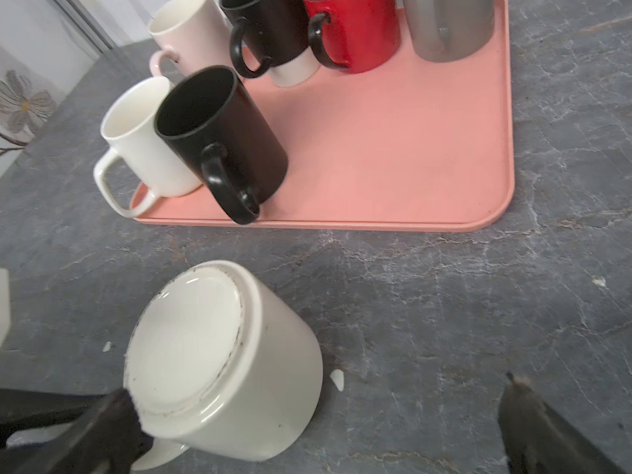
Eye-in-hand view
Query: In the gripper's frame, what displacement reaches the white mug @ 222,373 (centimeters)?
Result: Measured from the fingertips in the tool frame, the white mug @ 222,373 lies 4.0 cm to the left, 4.9 cm down and 5.1 cm forward.
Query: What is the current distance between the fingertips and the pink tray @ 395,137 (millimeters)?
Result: The fingertips are 262 mm from the pink tray @ 395,137.
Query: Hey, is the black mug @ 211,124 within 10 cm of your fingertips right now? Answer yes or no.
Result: No.
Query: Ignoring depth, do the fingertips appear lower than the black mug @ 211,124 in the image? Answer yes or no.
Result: Yes.
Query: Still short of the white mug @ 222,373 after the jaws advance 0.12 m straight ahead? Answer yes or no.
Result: No.
